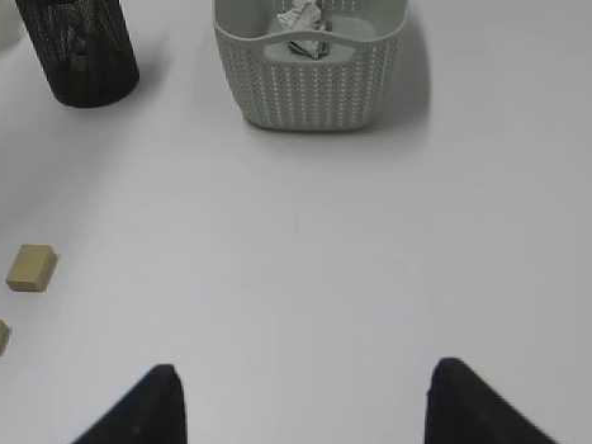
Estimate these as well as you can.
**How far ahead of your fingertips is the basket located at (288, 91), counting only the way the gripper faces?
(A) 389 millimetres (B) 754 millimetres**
(A) 389 millimetres

